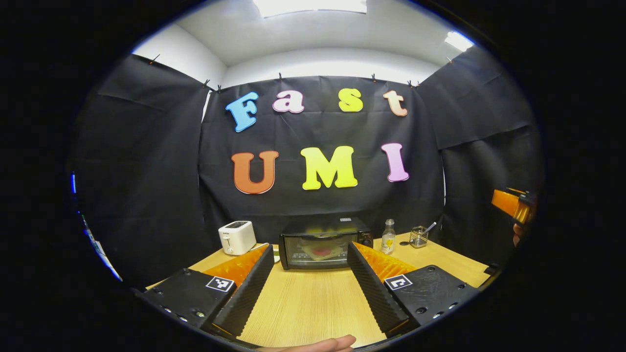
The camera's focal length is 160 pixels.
Prompt: How far is the spot at pixel (402, 198) away from the spot at pixel (196, 194) (cm)?
Response: roughly 137.9 centimetres

Prompt: From the camera's point of view, how much farther is the spot at pixel (402, 198) than the spot at pixel (196, 194) (cm)?
Response: roughly 12.7 centimetres

Prompt: Find the distance between the spot at pixel (299, 154) and the camera. I need it in cm.
Response: roughly 96.4 centimetres

